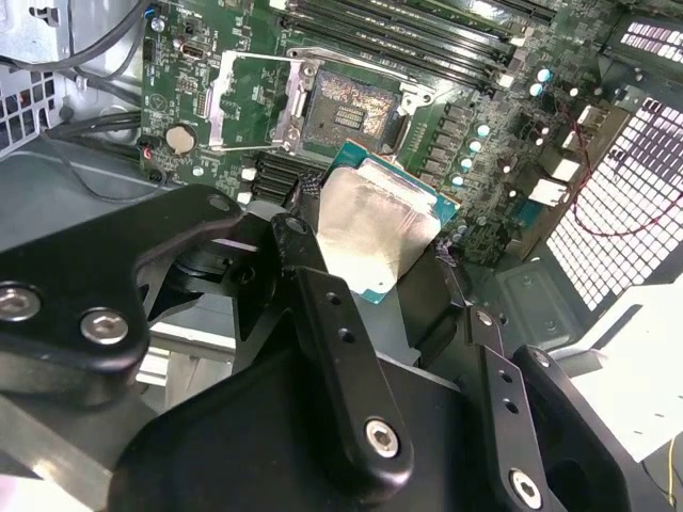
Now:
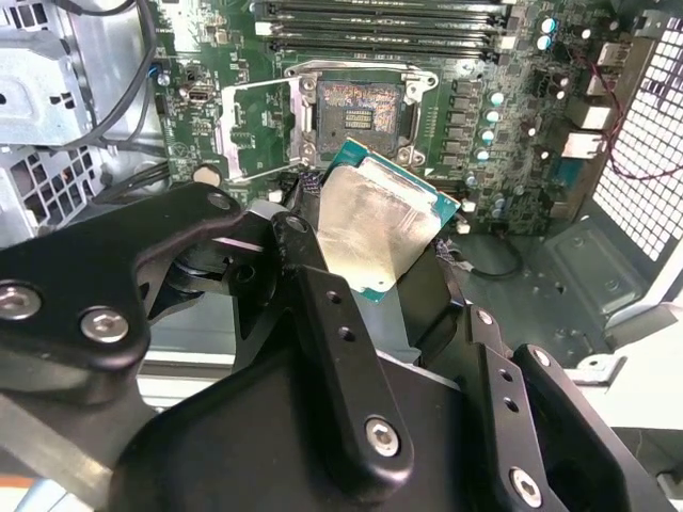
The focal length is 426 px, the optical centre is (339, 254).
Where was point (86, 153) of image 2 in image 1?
[51, 79]
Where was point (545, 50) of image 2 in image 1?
[535, 97]
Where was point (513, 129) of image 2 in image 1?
[490, 163]
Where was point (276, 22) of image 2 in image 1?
[292, 0]
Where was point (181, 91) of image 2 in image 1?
[175, 42]
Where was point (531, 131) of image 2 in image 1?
[506, 169]
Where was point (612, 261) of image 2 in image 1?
[554, 304]
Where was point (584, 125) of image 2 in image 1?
[554, 174]
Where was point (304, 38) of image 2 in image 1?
[315, 23]
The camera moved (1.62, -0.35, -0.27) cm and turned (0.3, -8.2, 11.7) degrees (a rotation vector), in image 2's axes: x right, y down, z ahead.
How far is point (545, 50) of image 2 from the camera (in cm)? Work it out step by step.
In image 1: (535, 97)
Lens distortion: small
Corrected for the turn = (535, 97) rotated by (-0.3, 8.2, -11.7) degrees = (574, 42)
Parallax in x = 574 - 545 = 29 px
Pixels from centre = 574 - 339 = 235 px
Depth = (focal length · move right - pixels from centre · move ahead) / parallax = (426 · 1.62 - 235 · (-0.27)) / 29 = (690.12 - (-63.45)) / 29 = 753.57 / 29 = 26.0 cm
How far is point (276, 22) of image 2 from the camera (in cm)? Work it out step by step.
In image 1: (292, 0)
Lens distortion: small
Corrected for the turn = (292, 0) rotated by (-0.3, 8.2, -11.7) degrees = (303, 15)
Parallax in x = 303 - 276 = 27 px
Pixels from centre = 303 - 339 = -36 px
Depth = (focal length · move right - pixels from centre · move ahead) / parallax = (426 · 1.62 - (-36) · (-0.27)) / 27 = (690.12 - 9.72) / 27 = 680.4 / 27 = 25.2 cm
